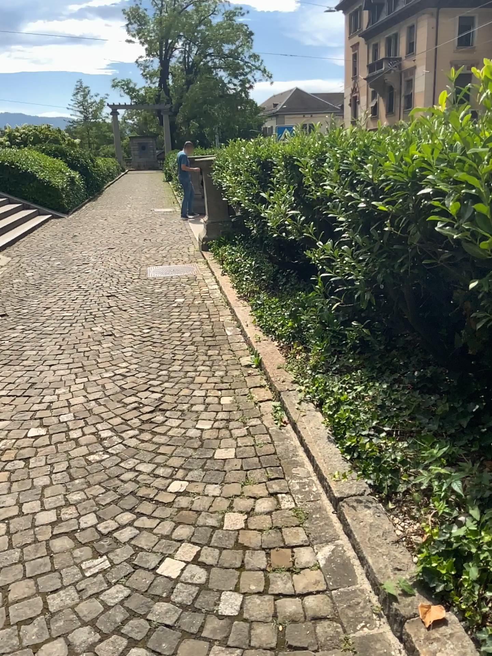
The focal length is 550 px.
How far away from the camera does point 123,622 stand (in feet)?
5.77

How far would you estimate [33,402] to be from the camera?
3.40 metres

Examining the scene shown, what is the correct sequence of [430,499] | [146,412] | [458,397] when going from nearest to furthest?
[430,499], [458,397], [146,412]

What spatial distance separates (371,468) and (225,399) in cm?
121

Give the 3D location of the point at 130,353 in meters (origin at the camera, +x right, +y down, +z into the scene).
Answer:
(-0.88, 0.25, 4.20)

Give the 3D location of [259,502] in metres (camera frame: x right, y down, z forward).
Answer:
(0.06, 0.78, 2.34)

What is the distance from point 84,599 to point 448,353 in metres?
2.10

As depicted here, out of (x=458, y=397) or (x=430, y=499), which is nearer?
(x=430, y=499)

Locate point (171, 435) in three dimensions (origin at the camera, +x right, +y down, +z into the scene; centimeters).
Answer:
(-40, 62, 295)

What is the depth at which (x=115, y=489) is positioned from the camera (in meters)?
2.47

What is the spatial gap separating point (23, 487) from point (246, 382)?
1541 millimetres

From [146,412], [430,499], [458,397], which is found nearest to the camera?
[430,499]

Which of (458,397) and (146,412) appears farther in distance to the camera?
(146,412)

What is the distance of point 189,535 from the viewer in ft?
7.07

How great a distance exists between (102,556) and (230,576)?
499 mm

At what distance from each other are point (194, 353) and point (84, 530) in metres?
2.07

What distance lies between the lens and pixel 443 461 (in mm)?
2219

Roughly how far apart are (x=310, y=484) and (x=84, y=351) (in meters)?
2.46

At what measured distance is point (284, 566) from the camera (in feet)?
6.47

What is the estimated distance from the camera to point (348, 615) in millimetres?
1755

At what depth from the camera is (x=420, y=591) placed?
5.61 ft

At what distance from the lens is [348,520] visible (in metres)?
2.11
